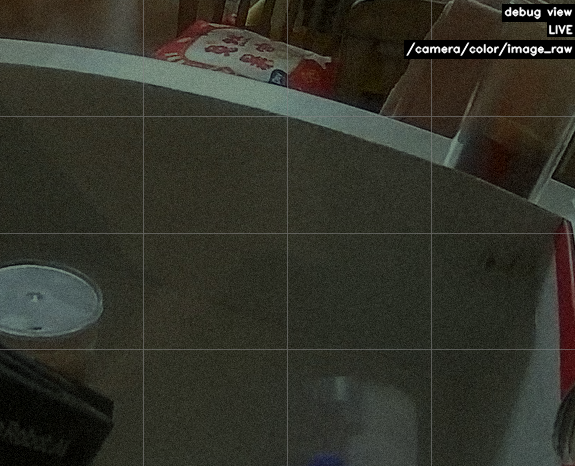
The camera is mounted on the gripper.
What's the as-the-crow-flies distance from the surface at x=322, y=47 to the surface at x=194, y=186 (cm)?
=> 146 centimetres
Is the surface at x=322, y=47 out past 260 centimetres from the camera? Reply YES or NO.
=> NO
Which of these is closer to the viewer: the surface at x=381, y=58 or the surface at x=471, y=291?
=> It looks like the surface at x=471, y=291 is nearer.
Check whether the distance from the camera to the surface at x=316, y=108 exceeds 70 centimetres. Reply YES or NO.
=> NO
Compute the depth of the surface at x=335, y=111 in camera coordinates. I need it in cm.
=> I'd say 48 centimetres.
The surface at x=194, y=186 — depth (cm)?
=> That's 25 centimetres.
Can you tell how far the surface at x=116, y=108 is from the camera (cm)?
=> I'd estimate 24 centimetres.
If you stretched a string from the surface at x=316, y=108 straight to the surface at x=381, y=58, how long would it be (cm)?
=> It comes to 40 centimetres.
